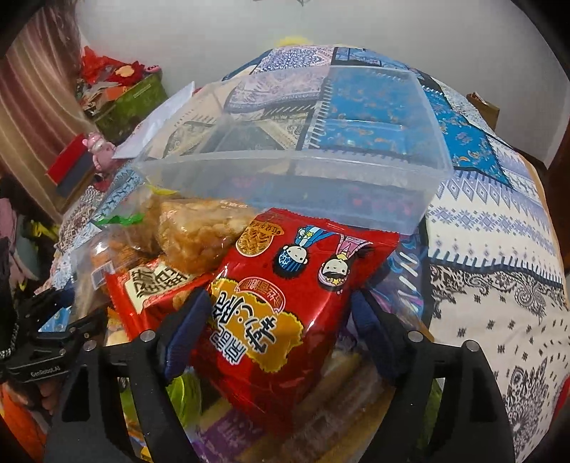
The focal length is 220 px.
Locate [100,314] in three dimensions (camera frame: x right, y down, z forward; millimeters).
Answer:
(-147, 64, 128)

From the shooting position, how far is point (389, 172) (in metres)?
0.100

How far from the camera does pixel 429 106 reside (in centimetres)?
11.1

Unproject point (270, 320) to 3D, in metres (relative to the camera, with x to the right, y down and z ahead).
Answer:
(-0.003, 0.035, 0.088)

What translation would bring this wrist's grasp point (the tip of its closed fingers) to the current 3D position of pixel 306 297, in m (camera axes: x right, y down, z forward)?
(0.011, -0.011, -0.040)

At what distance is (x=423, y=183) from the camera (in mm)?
96

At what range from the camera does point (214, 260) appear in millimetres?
129

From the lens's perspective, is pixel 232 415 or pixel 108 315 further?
pixel 108 315

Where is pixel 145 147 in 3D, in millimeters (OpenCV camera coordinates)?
(-138, -92, 184)

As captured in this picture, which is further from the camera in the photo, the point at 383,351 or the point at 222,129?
the point at 222,129

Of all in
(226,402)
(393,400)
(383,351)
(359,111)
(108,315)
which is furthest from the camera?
(359,111)

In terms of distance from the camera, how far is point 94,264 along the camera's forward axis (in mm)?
145

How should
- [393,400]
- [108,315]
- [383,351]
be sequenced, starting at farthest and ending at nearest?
1. [108,315]
2. [383,351]
3. [393,400]

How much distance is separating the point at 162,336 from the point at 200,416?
6.5cm

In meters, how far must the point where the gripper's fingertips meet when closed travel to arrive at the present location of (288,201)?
0.069

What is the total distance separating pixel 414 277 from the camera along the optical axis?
0.123 metres

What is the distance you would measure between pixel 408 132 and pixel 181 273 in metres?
0.248

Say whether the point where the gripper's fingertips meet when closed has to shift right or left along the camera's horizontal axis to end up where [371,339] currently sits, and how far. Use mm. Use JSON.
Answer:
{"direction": "right", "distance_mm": 37}

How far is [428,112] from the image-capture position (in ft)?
0.354

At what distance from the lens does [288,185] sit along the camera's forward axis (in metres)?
0.140

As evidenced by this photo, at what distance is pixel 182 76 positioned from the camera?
3.729 feet

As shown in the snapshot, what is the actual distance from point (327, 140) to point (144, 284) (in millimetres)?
214

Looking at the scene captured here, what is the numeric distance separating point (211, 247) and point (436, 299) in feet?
0.463

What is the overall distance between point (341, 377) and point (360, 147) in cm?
20.2

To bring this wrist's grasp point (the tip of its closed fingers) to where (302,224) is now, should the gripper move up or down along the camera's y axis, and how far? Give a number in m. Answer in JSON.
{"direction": "up", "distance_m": 0.043}

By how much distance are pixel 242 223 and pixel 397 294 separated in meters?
0.105

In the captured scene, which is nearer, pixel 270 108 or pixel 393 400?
pixel 393 400
